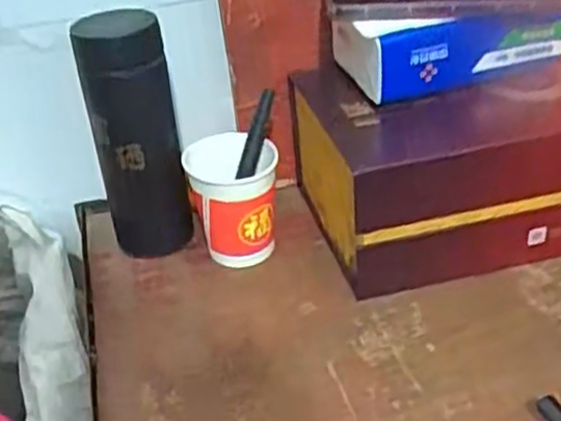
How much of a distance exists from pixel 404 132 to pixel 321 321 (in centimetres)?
16.0

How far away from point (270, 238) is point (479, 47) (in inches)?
8.25

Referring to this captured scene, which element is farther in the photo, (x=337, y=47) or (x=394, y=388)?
(x=337, y=47)

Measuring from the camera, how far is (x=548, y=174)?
52.0 centimetres

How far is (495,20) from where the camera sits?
0.54m

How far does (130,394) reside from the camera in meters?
0.48

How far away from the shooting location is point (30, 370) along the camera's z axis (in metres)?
0.52

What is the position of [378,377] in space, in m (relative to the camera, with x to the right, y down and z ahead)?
(0.063, 0.107, 0.480)

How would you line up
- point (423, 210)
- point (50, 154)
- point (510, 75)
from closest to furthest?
1. point (423, 210)
2. point (510, 75)
3. point (50, 154)

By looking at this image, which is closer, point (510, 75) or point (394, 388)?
point (394, 388)

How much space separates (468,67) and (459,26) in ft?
0.10

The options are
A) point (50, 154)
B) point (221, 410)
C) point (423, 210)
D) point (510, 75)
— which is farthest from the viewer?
point (50, 154)

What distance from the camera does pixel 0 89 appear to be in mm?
594

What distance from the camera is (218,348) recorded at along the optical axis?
1.675ft

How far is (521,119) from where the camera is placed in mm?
589

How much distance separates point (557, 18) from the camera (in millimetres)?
547

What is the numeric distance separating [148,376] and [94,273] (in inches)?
5.12

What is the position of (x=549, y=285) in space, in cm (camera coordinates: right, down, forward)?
(19.4, 5.4, 54.3)

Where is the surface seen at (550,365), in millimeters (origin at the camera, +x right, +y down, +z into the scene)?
(171, 98, 475)

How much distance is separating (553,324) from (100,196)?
372 millimetres

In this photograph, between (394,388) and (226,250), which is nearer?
(394,388)

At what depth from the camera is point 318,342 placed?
0.51m

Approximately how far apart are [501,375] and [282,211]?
25.3 cm
